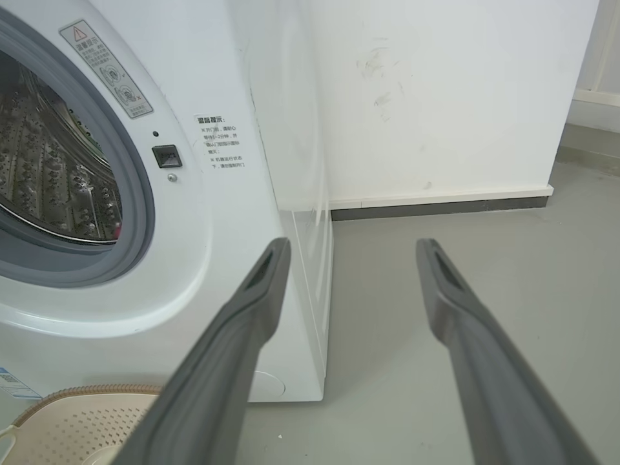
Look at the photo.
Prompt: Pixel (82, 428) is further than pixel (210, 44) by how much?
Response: 30.3 cm

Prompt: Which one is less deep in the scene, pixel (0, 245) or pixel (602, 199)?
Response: pixel (0, 245)

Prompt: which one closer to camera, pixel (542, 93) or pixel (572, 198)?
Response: pixel (542, 93)

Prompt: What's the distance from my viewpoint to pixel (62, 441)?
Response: 53.2 cm

